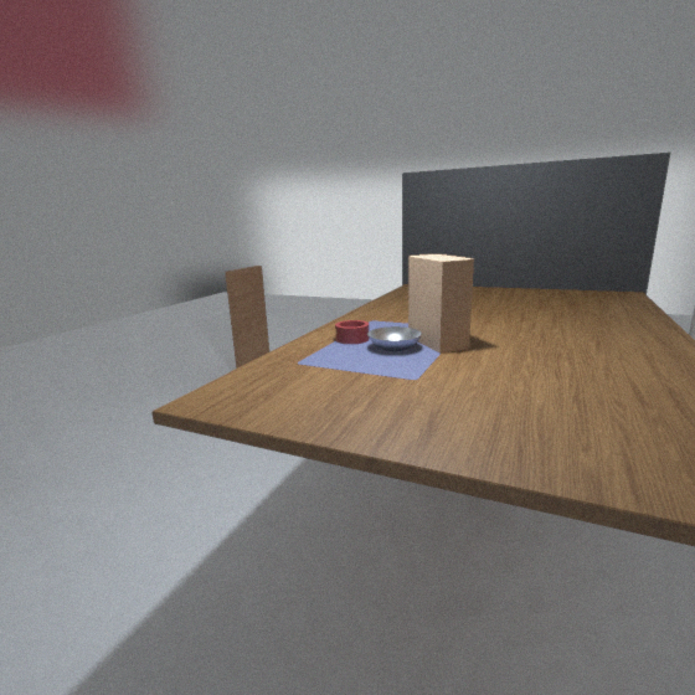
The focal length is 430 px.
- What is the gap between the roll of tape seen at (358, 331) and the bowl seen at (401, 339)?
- 2.6 cm
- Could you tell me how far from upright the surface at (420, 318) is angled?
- 0°
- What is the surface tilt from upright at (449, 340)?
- 0°
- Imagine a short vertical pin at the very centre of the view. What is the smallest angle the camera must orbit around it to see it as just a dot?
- 73°
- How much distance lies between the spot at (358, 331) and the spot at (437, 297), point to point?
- 24.9 cm
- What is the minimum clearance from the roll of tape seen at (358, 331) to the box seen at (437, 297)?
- 11.7 cm
